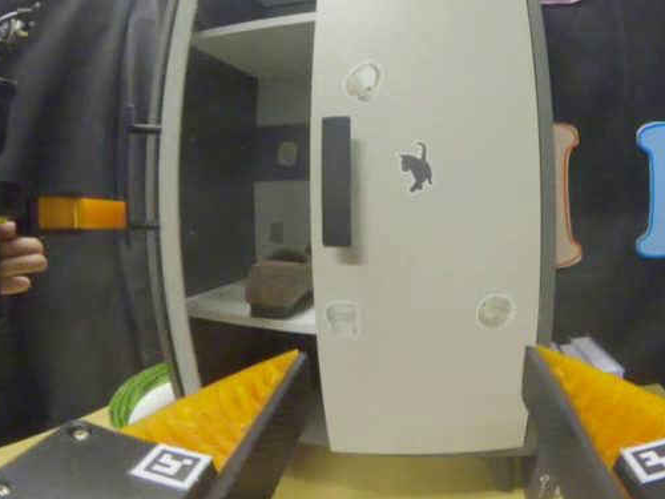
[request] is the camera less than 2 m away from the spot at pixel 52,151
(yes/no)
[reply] Yes.
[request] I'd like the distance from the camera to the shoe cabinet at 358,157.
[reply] Approximately 0.456 m.
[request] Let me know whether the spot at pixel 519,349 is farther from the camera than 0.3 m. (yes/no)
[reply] Yes.
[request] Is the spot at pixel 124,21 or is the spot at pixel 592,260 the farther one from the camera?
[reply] The spot at pixel 124,21 is deeper.
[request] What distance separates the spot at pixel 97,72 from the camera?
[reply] It's 0.884 m away.
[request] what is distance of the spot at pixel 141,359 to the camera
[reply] It's roughly 1.042 m from the lens.
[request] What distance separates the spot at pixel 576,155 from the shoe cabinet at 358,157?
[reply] Around 0.530 m, point to point.
